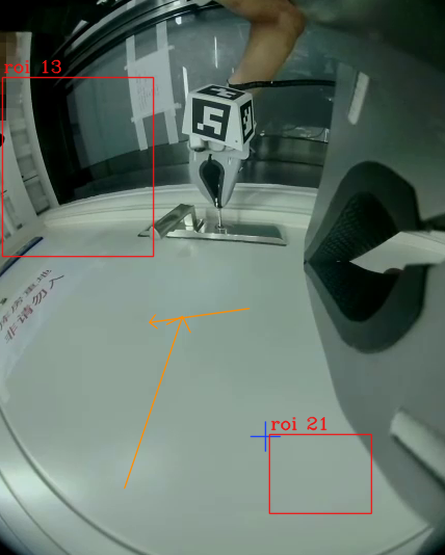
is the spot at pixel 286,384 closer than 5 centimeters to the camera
No

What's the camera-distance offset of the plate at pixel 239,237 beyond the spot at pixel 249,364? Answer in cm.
The difference in camera distance, the plate at pixel 239,237 minus the spot at pixel 249,364, is 15.1 centimeters.

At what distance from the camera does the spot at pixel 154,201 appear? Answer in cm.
The estimated depth of the spot at pixel 154,201 from the camera is 40.7 centimeters.

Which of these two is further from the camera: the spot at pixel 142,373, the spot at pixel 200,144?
From the camera's viewpoint, the farther of the spot at pixel 142,373 and the spot at pixel 200,144 is the spot at pixel 200,144.

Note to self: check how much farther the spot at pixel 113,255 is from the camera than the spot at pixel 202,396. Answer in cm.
Compared with the spot at pixel 202,396, the spot at pixel 113,255 is farther from the lens by 16.6 centimeters.

